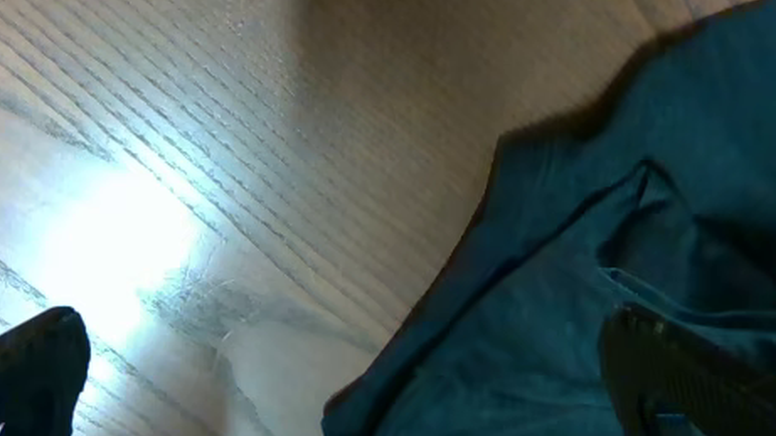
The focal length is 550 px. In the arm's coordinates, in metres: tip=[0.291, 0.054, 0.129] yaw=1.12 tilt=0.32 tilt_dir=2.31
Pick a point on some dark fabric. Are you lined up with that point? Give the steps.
Dark fabric: at (699, 214)
Spot straight below the gripper: (304, 166)
Gap right in the image ≈ 0.184 m
Gap up in the image ≈ -0.025 m
Image right, in the arm's axes = (cos(yaw), sin(yaw)) = (cos(1.12), sin(1.12)) = (0.436, 0.900)
Image up, in the arm's axes = (-sin(yaw), cos(yaw)) = (-0.900, 0.436)
Move = gap right × image right + gap up × image up = 0.184 × (0.436, 0.900) + (-0.025) × (-0.900, 0.436) = (0.103, 0.155) m
New position = tip + move = (0.291, 0.054) + (0.103, 0.155) = (0.394, 0.209) m
Distance to move = √(0.103² + 0.155²) = 0.186 m
Lined up (within 0.02 m)? 0.186 ≥ 0.02, so no
